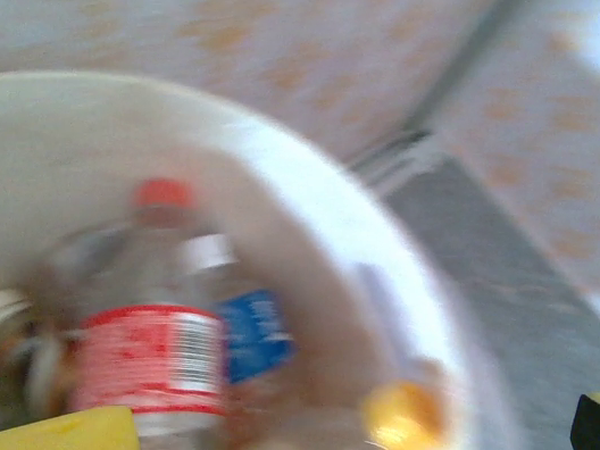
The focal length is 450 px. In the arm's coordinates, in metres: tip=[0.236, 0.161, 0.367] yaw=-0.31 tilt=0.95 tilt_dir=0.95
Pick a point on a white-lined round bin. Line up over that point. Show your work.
White-lined round bin: at (330, 193)
Where the gripper would land: (237, 441)
Error right in the picture ≈ 0.024 m
Error up in the picture ≈ 0.109 m
Picture right, in the arm's axes = (cos(yaw), sin(yaw)) = (cos(-0.31), sin(-0.31)) = (0.952, -0.305)
Picture up, in the arm's axes = (-sin(yaw), cos(yaw)) = (0.305, 0.952)
Move = error right * picture right + error up * picture up = 0.024 * (0.952, -0.305) + 0.109 * (0.305, 0.952) = (0.056, 0.096) m
New position = tip + move = (0.236, 0.161) + (0.056, 0.096) = (0.292, 0.257) m
Distance to move = sqrt(0.056^2 + 0.096^2) = 0.111 m
Lined up to begin with (within 0.02 m)? 0.111 >= 0.02, so no
